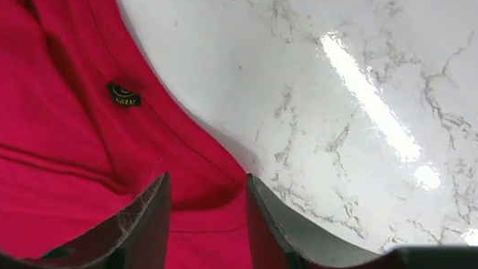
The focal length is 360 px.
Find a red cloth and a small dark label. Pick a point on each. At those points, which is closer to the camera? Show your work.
Red cloth: at (33, 155), depth ~ 21.4 cm
Small dark label: at (123, 97), depth ~ 18.4 cm
Comparison: 18.4 < 21.4
Closer: small dark label
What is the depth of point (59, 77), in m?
0.19
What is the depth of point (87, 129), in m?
0.20
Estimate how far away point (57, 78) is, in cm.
19.3
